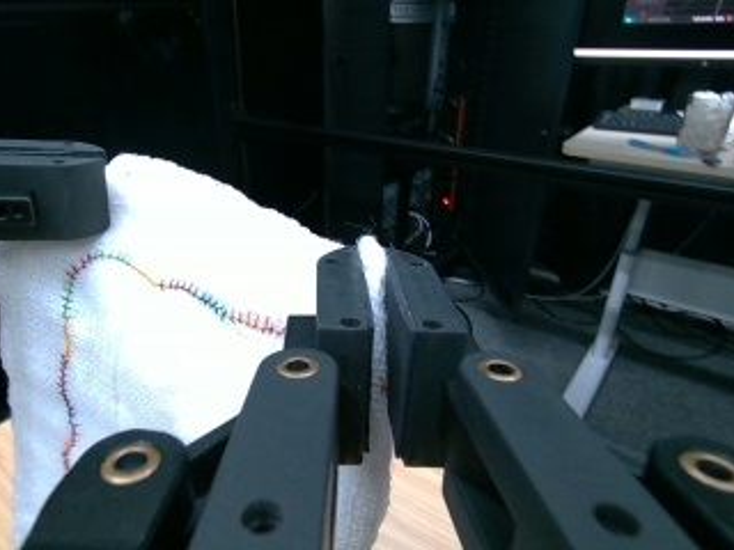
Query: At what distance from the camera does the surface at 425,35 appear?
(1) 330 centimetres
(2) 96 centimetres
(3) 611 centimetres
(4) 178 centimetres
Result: (4) 178 centimetres
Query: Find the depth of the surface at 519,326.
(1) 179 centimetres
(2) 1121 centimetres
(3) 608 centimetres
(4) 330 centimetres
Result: (1) 179 centimetres
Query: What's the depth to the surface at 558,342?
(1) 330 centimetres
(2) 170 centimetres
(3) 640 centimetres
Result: (2) 170 centimetres
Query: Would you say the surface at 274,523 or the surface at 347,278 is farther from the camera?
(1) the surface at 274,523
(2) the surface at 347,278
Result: (2) the surface at 347,278
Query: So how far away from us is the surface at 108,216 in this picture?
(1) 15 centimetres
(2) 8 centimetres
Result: (1) 15 centimetres
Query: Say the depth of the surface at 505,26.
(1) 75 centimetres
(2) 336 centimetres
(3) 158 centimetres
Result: (3) 158 centimetres
